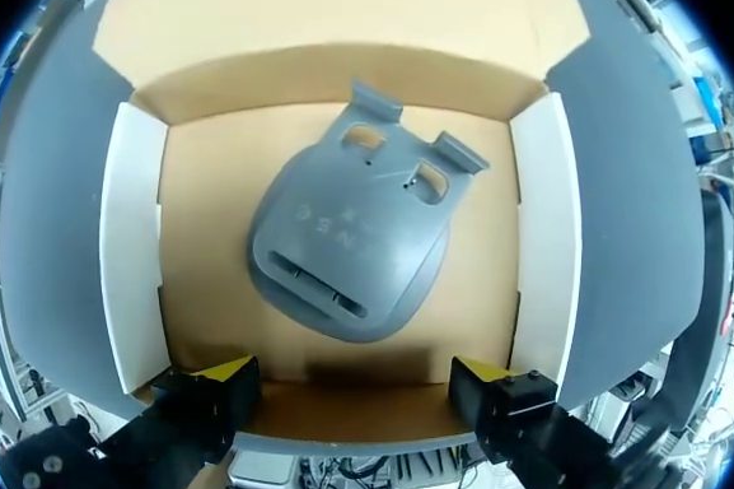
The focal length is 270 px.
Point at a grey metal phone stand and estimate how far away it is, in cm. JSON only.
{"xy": [349, 251], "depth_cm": 10.7}
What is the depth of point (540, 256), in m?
0.108
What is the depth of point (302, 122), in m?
0.116
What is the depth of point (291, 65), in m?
0.087
